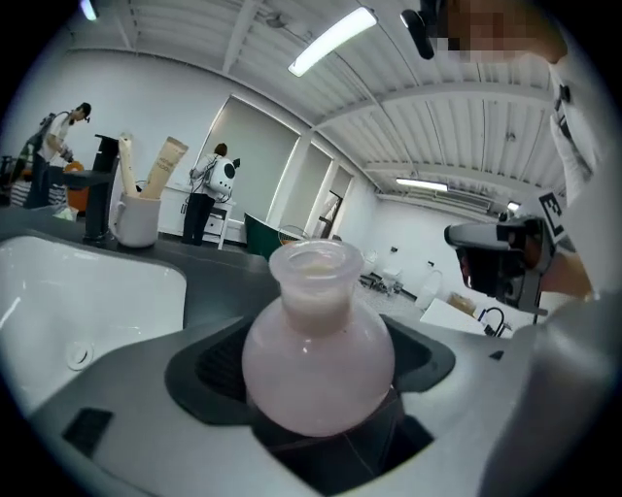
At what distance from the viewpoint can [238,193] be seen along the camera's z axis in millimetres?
2440

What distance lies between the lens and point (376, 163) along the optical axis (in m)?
3.229

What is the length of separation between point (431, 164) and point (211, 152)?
4065mm

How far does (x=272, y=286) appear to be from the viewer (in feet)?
0.936

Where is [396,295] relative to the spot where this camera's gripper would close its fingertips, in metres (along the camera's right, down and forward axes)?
(1.991, 1.140, 3.118)

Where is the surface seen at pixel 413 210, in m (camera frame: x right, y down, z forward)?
(2.978, -1.108, 3.856)

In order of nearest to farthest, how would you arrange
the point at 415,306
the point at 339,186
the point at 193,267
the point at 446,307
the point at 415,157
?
the point at 193,267, the point at 446,307, the point at 415,157, the point at 415,306, the point at 339,186

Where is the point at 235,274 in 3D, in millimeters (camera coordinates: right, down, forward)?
(-158, 55, 273)

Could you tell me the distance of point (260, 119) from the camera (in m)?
2.115

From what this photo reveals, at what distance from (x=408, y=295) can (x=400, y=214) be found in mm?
2451

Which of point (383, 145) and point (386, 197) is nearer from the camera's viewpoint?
point (383, 145)

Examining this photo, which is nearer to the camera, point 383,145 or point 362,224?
point 383,145

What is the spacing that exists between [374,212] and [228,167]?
4.598m

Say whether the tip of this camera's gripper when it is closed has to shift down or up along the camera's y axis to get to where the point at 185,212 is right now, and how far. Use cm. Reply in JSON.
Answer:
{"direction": "up", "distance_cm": 51.4}

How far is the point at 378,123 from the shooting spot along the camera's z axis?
1.934 meters

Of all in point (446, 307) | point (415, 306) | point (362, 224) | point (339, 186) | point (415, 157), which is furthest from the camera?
point (362, 224)

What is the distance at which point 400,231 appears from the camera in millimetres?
4072

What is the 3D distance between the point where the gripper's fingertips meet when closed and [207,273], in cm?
24.1

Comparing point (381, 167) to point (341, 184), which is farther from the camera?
point (341, 184)

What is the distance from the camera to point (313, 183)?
10.656 feet

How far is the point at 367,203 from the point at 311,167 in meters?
2.312

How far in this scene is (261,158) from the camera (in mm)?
2442

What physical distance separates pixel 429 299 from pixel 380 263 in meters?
1.858

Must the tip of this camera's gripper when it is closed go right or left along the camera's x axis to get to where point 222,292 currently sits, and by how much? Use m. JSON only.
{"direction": "left", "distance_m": 0.154}

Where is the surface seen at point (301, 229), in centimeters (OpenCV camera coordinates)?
(-29.5, -41.5, 345.8)

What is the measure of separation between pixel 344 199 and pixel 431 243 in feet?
8.827

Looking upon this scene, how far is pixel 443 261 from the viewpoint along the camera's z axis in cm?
305.4
